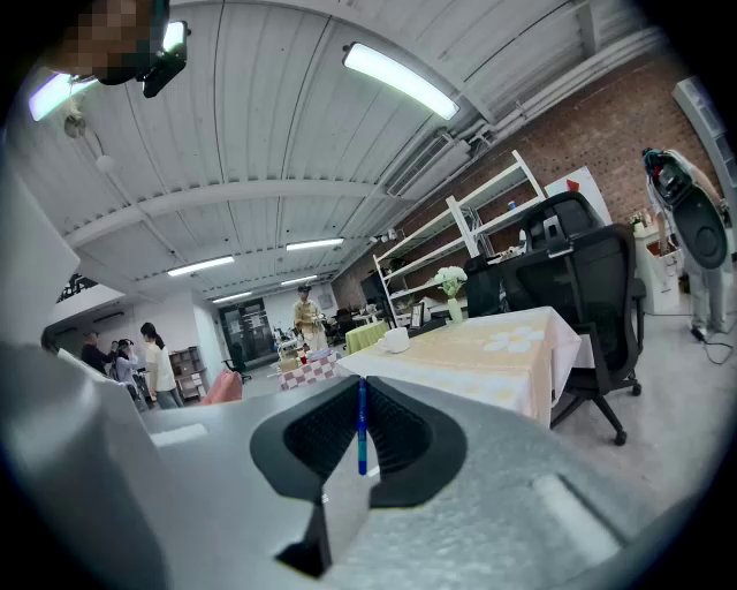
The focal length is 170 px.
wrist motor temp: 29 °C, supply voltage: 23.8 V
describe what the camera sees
A fisheye view over a gripper into a busy workshop-like room with cloth-covered tables, office chairs, shelving and several people in the background.

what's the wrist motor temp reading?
The wrist motor temp reads 29 °C.

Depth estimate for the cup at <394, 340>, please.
0.71 metres

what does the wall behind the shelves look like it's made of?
Reddish-brown brick

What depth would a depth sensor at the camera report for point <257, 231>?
2.78 metres

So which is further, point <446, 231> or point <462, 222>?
Point <446, 231>

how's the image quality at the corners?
Black, cut off by the fisheye lens

